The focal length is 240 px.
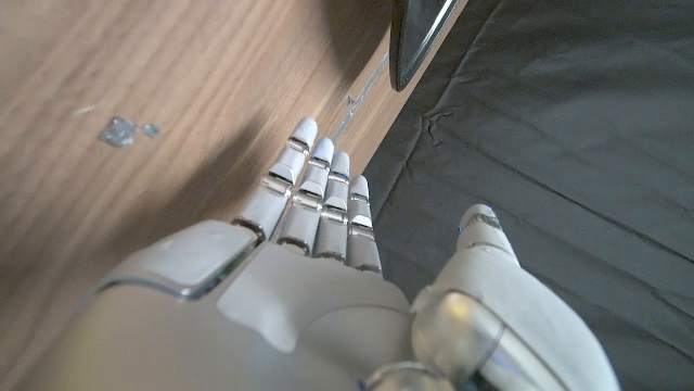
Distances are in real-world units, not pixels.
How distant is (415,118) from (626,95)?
479mm

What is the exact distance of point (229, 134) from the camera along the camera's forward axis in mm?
164

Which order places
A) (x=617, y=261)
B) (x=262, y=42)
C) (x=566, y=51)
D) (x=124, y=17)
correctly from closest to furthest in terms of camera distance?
(x=124, y=17) → (x=262, y=42) → (x=617, y=261) → (x=566, y=51)

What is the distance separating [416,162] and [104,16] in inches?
21.47

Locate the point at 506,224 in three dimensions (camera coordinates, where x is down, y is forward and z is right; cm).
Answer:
(4.2, 53.6, 34.6)

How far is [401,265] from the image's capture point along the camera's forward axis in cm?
54.1

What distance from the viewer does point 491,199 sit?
1.796 feet

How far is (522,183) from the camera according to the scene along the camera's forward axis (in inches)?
21.55

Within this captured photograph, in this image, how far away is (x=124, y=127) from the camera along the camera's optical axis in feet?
0.359

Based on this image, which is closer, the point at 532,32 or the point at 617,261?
the point at 617,261

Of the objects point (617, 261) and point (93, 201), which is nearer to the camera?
point (93, 201)

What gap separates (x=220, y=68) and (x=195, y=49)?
1.7 cm

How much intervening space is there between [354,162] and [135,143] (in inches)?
14.77

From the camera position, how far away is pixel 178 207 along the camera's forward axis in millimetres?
159

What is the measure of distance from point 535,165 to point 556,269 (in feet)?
0.705

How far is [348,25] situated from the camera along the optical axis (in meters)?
0.221

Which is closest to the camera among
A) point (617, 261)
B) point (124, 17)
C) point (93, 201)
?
point (124, 17)

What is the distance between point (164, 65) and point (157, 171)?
52 millimetres

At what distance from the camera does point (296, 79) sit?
0.646 ft

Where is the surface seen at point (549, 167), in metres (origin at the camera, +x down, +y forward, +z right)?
(-0.076, 0.548, 0.450)

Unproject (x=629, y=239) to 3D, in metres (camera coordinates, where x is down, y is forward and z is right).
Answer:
(0.070, 0.512, 0.591)

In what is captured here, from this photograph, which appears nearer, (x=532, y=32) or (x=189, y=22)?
(x=189, y=22)

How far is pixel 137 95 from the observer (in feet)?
0.351
